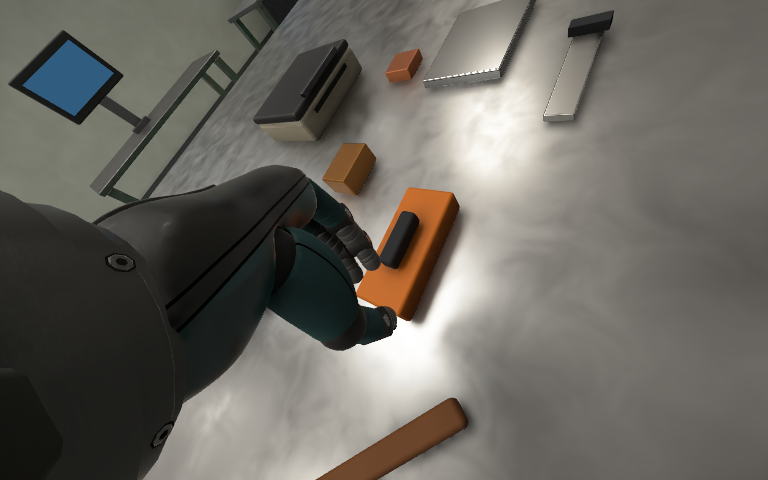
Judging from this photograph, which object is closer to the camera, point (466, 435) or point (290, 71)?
point (466, 435)

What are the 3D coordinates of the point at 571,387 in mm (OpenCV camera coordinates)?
(134, 106, 194)

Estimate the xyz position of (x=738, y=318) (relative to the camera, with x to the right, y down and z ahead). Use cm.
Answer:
(22.4, 4.9, 17.0)

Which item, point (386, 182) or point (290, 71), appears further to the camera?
point (290, 71)

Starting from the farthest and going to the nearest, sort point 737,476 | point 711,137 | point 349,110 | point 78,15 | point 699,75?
point 78,15, point 349,110, point 699,75, point 711,137, point 737,476

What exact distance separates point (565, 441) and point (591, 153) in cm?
24.6

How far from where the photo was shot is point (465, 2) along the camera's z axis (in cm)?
49.5

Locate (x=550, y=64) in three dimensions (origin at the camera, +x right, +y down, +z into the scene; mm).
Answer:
(206, -217, 335)

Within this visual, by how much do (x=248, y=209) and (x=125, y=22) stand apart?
5.010m

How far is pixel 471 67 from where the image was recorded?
0.381 meters

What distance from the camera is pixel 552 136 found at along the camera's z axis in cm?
28.9

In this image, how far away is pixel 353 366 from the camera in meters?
0.282

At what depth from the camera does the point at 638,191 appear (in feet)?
0.748

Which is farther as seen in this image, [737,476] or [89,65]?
[89,65]

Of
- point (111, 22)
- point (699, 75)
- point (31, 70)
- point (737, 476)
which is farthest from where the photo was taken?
point (111, 22)

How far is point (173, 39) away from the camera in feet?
11.571

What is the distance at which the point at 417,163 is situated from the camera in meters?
0.369

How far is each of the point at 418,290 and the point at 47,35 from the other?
15.838ft

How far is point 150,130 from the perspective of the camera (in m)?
2.110

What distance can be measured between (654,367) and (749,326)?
0.057m

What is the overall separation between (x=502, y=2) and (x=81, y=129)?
181.83 inches

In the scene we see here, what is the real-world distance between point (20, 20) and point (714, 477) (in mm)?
5053

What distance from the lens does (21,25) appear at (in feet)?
8.731
